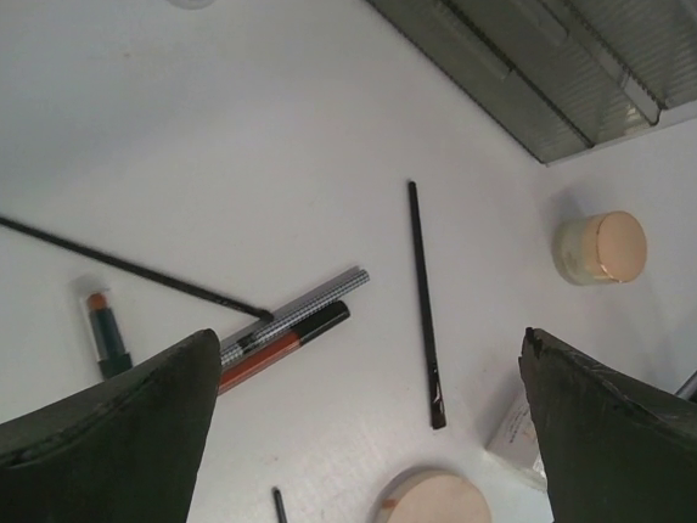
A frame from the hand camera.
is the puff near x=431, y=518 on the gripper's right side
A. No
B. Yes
B
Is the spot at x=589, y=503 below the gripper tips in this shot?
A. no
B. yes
B
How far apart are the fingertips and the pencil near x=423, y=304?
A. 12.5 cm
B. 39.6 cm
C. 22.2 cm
C
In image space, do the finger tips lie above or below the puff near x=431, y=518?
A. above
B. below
A
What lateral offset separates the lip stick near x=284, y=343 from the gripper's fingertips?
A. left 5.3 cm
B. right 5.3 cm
A
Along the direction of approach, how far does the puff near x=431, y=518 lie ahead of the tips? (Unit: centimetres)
1.7 cm
